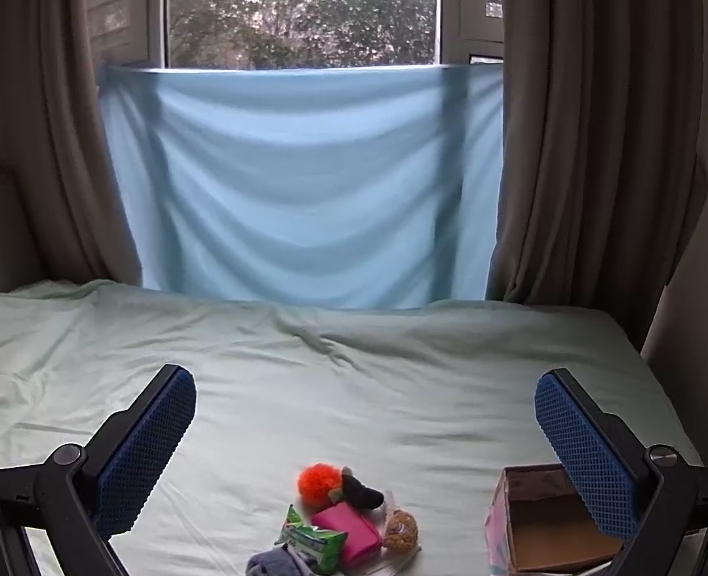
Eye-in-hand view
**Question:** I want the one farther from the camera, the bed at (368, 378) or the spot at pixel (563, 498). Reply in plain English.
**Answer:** When the bed at (368, 378) and the spot at pixel (563, 498) are compared by camera distance, the farther is the bed at (368, 378).

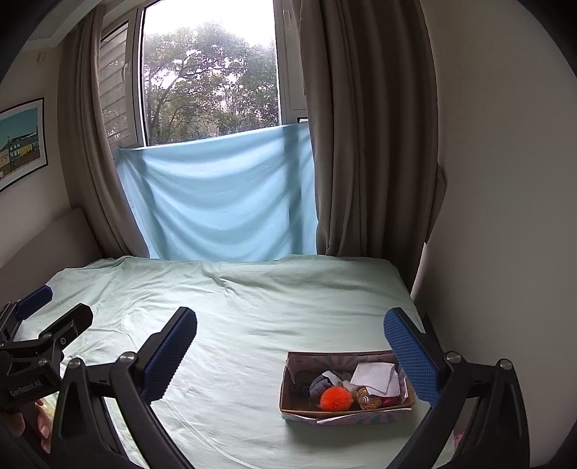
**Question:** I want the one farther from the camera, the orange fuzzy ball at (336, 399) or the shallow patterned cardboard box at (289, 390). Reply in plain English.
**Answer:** When the orange fuzzy ball at (336, 399) and the shallow patterned cardboard box at (289, 390) are compared by camera distance, the farther is the shallow patterned cardboard box.

